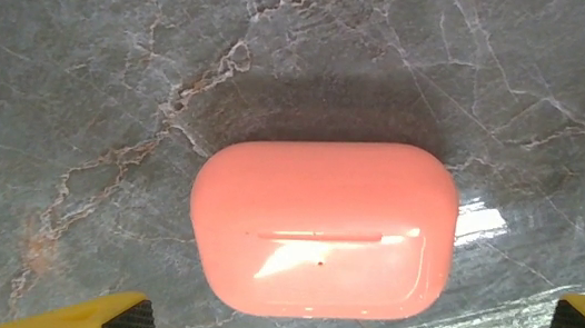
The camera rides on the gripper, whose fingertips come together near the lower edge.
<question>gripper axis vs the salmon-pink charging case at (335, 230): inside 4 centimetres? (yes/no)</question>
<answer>Yes.</answer>
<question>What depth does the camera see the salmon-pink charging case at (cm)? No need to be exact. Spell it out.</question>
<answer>Nine centimetres.</answer>
